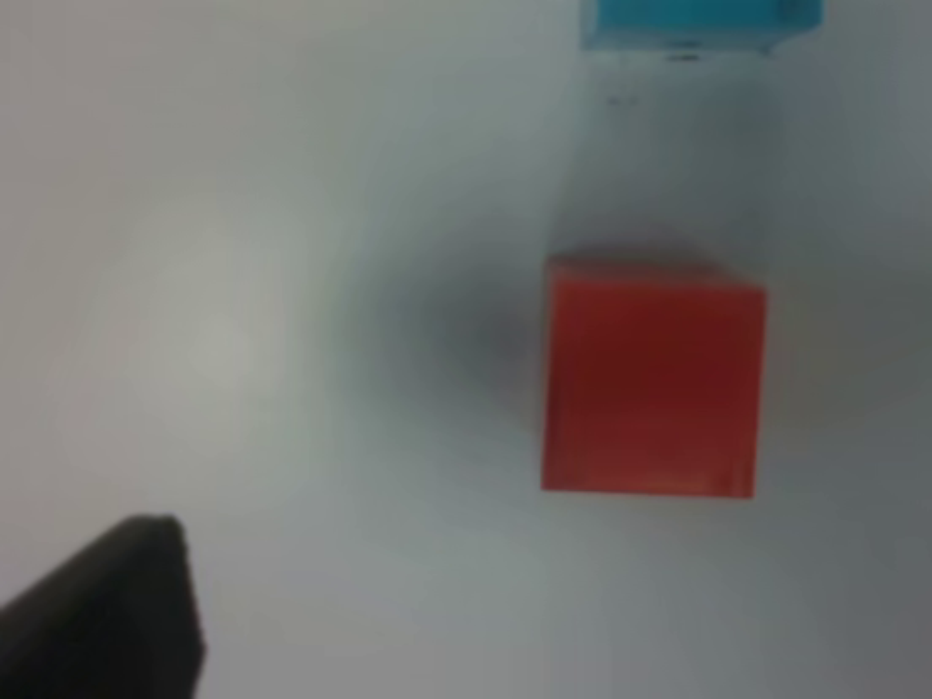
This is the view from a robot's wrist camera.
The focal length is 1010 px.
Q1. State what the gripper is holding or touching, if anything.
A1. Nothing visible

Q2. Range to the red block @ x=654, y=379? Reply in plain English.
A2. The camera is 17.8 cm from the red block @ x=654, y=379.

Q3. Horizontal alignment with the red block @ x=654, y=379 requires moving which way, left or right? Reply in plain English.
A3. Right, as far as I can tell.

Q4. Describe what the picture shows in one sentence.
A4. A red block sits on a pale grey surface, with part of a blue block at the top edge and a blurry dark shape in the lower left corner.

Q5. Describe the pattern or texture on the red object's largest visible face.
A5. Plain and smooth, with no pattern

